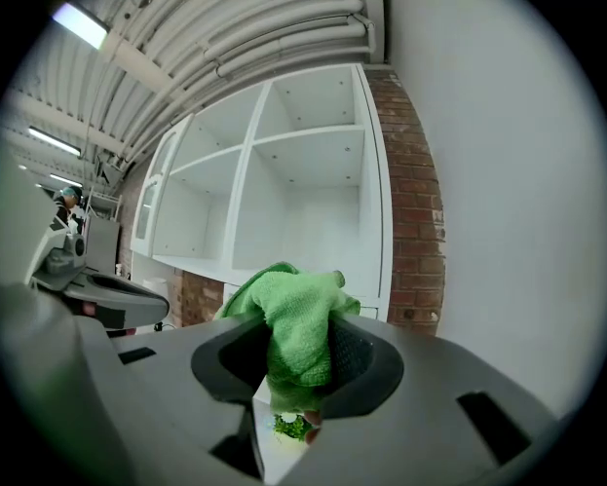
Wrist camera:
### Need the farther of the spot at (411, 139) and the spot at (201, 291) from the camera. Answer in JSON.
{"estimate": "spot at (201, 291)"}

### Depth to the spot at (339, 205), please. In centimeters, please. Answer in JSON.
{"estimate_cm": 47.6}

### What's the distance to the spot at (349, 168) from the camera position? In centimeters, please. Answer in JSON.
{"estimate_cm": 37.6}

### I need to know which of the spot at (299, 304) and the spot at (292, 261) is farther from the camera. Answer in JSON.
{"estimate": "spot at (292, 261)"}

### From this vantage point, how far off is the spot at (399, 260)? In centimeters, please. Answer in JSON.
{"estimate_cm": 46.4}

